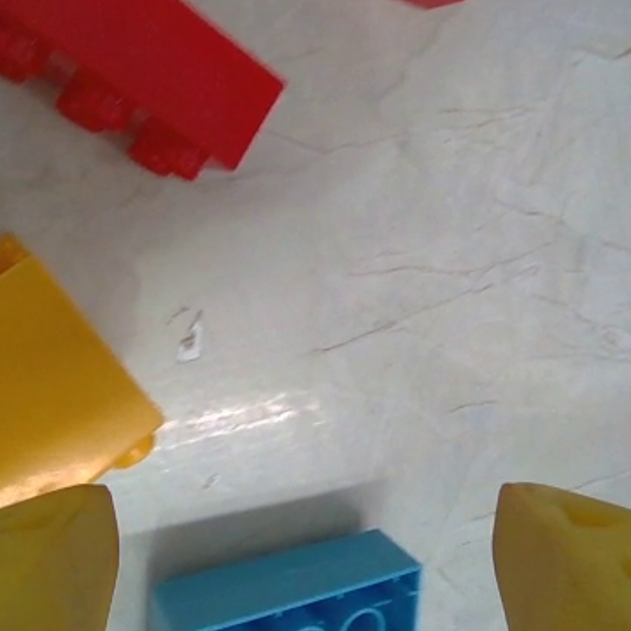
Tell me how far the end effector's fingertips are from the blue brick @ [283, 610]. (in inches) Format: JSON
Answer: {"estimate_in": 3}
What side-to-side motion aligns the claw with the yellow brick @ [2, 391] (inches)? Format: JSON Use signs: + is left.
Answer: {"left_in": 2}
